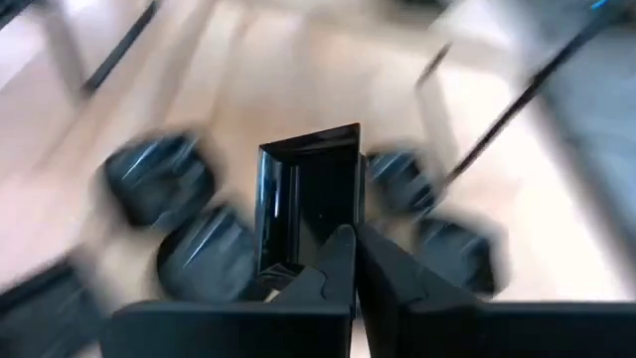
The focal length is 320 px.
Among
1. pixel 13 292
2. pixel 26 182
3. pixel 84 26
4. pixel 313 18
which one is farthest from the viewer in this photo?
pixel 313 18

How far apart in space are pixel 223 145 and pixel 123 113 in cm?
9.8

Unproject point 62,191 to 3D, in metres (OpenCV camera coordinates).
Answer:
(-0.201, 0.008, 0.247)

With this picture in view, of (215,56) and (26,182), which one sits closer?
(26,182)

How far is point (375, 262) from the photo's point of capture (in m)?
0.077

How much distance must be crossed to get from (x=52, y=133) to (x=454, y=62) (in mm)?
555

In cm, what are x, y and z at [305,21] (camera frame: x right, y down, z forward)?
(-2.1, -24.6, 49.2)

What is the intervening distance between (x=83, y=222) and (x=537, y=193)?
47.2 cm

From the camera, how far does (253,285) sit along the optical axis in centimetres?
21.9

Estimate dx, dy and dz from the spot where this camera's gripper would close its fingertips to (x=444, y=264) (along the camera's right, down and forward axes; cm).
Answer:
(9.3, 5.0, 15.4)

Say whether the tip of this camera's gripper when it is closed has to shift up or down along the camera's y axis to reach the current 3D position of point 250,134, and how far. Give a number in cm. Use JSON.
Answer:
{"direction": "up", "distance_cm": 6.6}

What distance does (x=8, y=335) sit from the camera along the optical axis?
17.9cm

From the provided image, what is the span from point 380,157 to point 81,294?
0.858 ft

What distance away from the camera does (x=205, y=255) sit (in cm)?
21.8

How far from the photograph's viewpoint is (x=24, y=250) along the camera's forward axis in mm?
218

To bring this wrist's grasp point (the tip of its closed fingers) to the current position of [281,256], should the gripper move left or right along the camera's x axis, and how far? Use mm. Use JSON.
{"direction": "left", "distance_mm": 25}

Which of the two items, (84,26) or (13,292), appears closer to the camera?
(13,292)

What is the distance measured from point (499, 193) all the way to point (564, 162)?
0.156 metres

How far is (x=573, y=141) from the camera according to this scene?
1.558 feet

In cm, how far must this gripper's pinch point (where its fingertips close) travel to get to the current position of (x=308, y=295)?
5.1

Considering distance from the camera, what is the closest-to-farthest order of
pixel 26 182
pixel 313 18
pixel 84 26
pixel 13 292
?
pixel 13 292 < pixel 26 182 < pixel 84 26 < pixel 313 18

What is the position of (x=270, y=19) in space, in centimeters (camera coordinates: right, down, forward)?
(-7.2, -23.8, 47.0)

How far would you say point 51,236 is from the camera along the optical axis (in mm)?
227

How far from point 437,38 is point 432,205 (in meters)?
0.406

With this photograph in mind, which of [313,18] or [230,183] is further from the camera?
[313,18]

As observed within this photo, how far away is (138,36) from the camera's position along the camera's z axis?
371mm

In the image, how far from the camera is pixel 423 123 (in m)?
0.416
